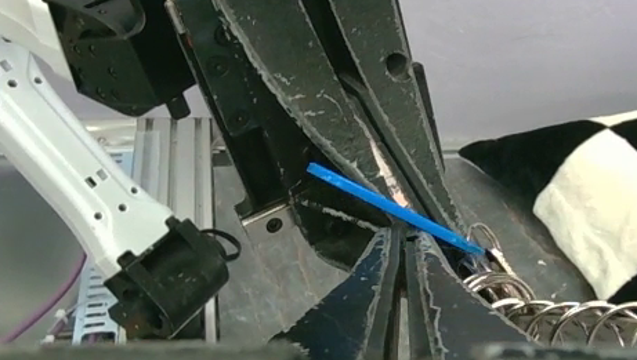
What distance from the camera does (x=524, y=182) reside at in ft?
2.31

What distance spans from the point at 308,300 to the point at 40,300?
257 mm

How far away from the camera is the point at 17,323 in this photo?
603 mm

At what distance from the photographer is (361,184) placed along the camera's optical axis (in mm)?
166

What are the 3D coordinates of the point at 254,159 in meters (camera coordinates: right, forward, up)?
(-0.021, 0.210, 0.007)

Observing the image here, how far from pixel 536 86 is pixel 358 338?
84.1cm

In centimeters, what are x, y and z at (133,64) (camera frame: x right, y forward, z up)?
(-8.4, 29.3, 5.4)

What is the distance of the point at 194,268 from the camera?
501 mm

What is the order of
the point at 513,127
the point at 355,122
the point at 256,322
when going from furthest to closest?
1. the point at 513,127
2. the point at 256,322
3. the point at 355,122

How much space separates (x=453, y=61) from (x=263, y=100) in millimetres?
649

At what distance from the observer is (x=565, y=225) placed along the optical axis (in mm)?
656

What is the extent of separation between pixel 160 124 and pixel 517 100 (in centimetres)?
50.1

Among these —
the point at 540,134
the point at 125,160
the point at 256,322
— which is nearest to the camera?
the point at 256,322

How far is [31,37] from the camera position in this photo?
35.9 cm

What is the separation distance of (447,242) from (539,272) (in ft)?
1.97

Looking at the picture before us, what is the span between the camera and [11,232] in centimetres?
67.3

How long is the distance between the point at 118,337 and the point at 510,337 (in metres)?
0.58

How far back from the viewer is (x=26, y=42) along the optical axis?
36.5 centimetres

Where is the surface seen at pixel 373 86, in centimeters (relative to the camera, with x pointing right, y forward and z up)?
(1.6, 17.2, 2.7)

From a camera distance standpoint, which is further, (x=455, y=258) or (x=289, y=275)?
(x=289, y=275)

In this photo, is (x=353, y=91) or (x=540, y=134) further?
(x=540, y=134)

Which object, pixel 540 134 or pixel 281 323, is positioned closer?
pixel 281 323

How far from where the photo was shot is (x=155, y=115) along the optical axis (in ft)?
2.67
